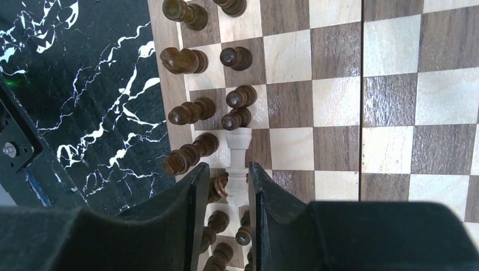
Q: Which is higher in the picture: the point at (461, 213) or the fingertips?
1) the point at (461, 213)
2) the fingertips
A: 2)
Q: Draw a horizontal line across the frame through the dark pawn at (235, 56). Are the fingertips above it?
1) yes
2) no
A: 2)
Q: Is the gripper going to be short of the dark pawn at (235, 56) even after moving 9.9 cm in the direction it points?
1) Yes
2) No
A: 2)
